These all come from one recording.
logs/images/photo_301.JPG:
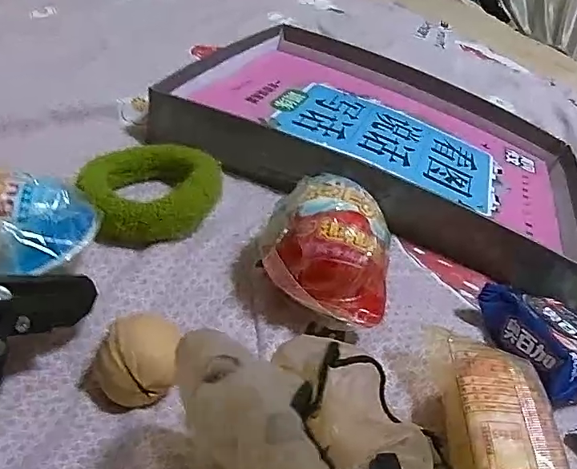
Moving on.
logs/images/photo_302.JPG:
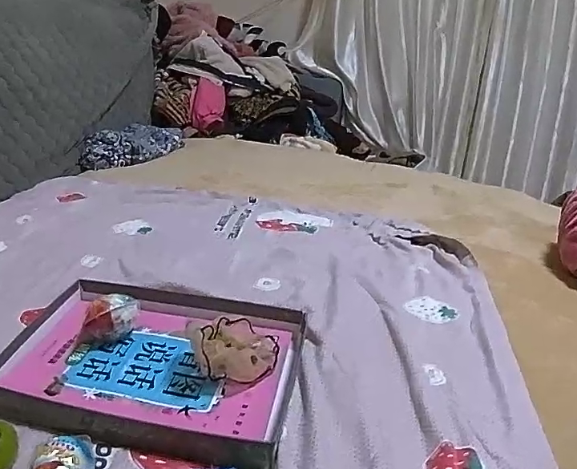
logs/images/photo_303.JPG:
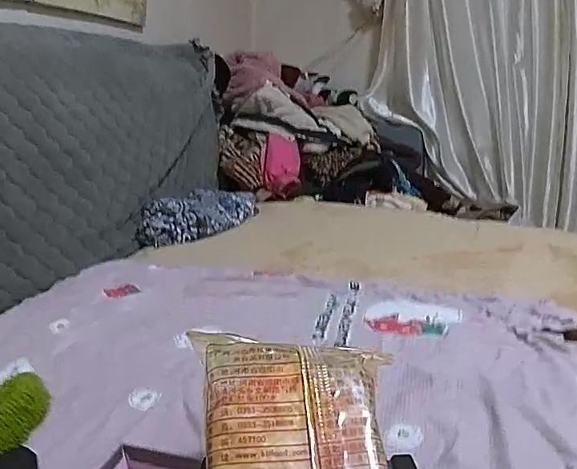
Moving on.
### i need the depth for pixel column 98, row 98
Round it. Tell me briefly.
46 inches from the camera.

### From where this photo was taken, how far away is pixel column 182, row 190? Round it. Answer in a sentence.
I'd estimate 59 inches.

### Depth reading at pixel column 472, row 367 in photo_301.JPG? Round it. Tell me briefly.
Roughly 6 inches.

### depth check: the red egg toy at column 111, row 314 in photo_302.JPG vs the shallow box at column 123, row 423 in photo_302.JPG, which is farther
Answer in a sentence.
That's the red egg toy.

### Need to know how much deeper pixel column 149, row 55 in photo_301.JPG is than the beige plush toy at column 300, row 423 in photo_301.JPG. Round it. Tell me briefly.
12 inches.

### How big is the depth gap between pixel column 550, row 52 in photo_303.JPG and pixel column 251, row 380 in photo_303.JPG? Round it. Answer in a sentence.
My estimate is 81 inches.

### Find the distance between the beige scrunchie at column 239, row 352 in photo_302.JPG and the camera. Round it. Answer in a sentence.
The beige scrunchie at column 239, row 352 in photo_302.JPG sits about 19 inches away.

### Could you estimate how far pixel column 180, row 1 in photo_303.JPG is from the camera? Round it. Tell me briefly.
76 inches or so.

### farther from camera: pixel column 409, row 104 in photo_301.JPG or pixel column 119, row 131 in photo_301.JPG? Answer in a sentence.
It's pixel column 409, row 104 in photo_301.JPG.

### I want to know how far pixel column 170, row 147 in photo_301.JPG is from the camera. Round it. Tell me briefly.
Roughly 11 inches.

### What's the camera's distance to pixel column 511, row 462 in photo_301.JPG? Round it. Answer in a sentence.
It's 5 inches away.

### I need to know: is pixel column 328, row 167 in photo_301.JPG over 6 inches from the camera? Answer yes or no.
yes

